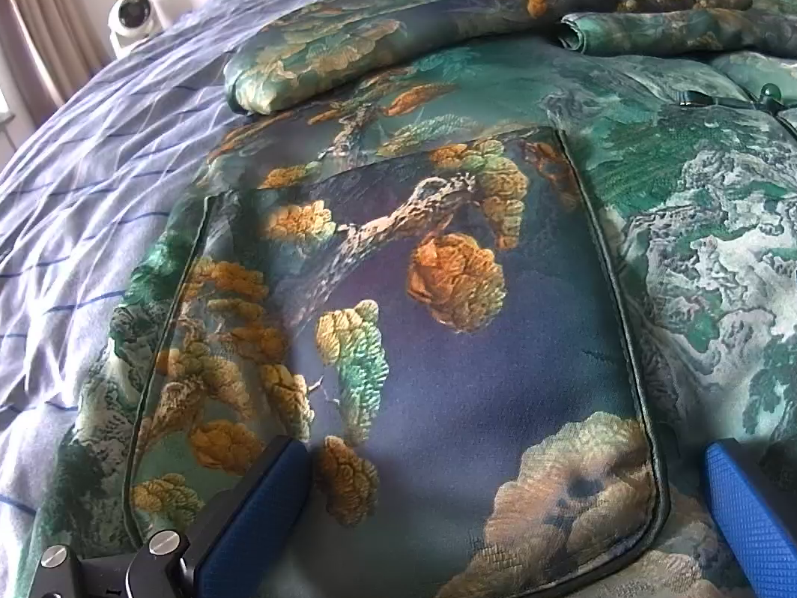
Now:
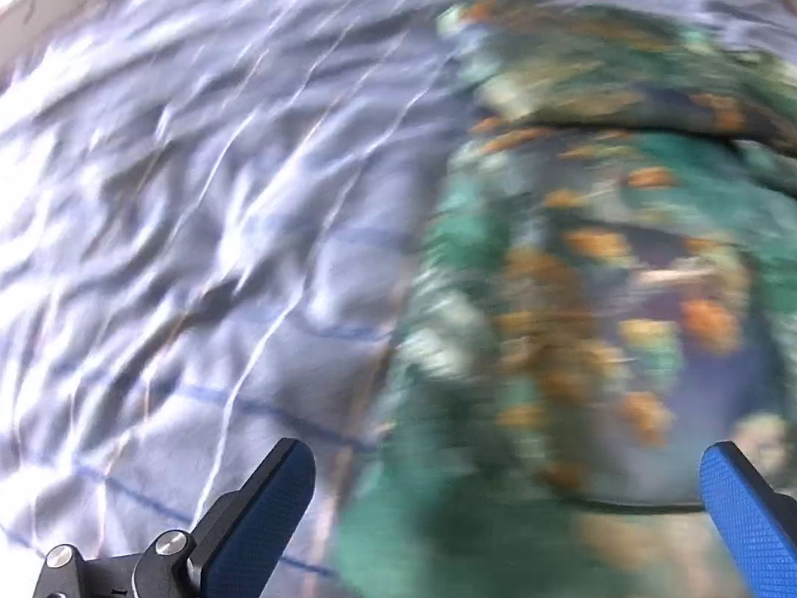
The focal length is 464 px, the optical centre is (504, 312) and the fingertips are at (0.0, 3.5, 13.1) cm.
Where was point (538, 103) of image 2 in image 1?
[275, 85]
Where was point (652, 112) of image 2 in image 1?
[420, 31]
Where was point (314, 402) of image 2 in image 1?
[34, 486]
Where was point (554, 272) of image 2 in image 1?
[228, 279]
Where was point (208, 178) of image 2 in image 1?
[26, 288]
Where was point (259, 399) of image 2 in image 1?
[3, 490]
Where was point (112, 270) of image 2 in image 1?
out of view
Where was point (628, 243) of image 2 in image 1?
[355, 194]
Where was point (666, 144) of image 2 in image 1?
[447, 59]
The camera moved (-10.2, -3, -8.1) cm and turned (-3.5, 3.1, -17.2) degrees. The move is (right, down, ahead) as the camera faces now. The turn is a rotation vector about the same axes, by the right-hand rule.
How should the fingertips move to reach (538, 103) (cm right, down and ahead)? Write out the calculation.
In image 1: (275, 85)
Lens distortion: too large to triangulate
Estimated depth ≈ 25.4 cm
Right of the camera ≈ 2.0 cm
Down from the camera ≈ -12.3 cm
Offset = (right, down, depth) - fingertips = (2.0, -12.3, 25.4) - (0.0, 3.5, 13.1) = (2.0, -15.8, 12.3) cm
Between the fingers? no
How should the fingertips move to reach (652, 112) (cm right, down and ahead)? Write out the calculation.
In image 1: (420, 31)
Lens distortion: too large to triangulate
Estimated depth ≈ 26.2 cm
Right of the camera ≈ 9.3 cm
Down from the camera ≈ -12.6 cm
Offset = (right, down, depth) - fingertips = (9.3, -12.6, 26.2) - (0.0, 3.5, 13.1) = (9.3, -16.1, 13.1) cm
Between the fingers? no
